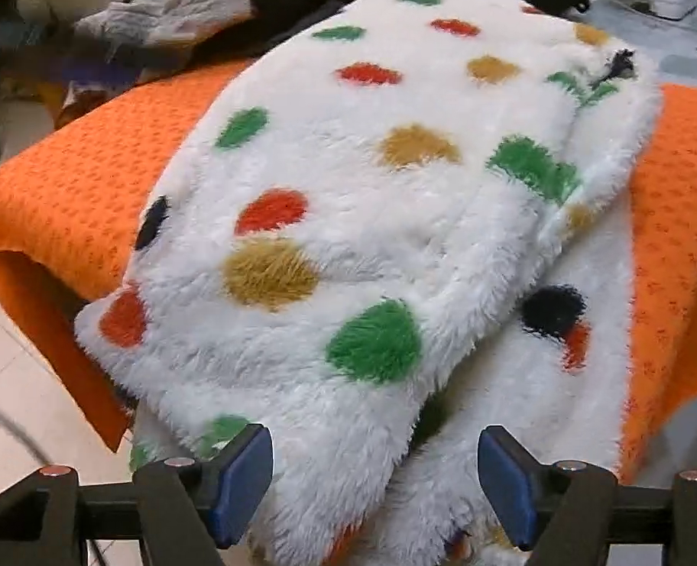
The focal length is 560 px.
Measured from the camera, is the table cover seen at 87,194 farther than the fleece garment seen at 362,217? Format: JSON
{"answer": true}
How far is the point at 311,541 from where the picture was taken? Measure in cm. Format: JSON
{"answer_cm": 19.2}
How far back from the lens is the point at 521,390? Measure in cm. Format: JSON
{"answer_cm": 23.5}
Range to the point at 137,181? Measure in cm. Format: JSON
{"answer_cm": 54.6}
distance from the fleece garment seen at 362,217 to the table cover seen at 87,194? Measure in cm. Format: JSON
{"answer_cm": 40.9}
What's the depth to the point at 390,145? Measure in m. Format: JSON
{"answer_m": 0.278}
